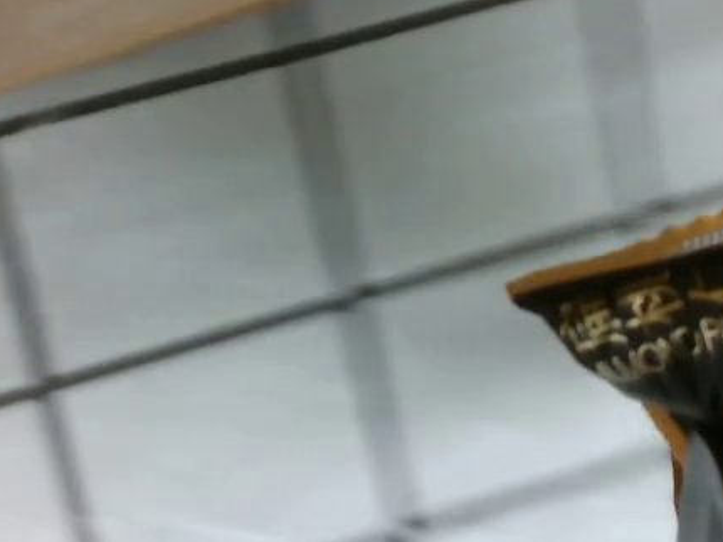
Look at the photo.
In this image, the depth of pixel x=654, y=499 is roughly 19 centimetres.
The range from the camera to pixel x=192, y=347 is 18 centimetres.
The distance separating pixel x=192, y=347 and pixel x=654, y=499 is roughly 9 centimetres.
